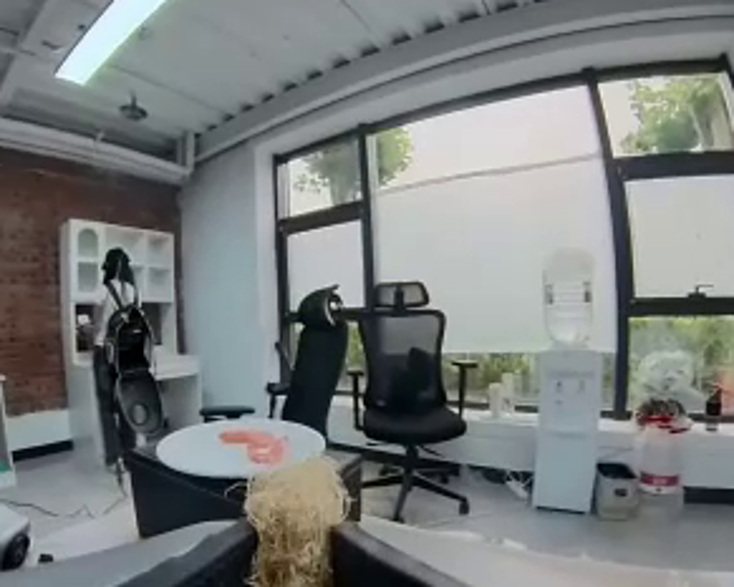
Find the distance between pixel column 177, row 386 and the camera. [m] That's 3.159 meters.
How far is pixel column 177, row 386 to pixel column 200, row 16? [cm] About 296.5 centimeters, straight-line.
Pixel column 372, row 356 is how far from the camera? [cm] Depth: 228.9 centimeters.
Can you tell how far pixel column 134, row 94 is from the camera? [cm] 250.7 centimeters or so.
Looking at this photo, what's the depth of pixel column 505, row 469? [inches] 83.7 inches, roughly.
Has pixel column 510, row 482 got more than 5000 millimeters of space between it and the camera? No
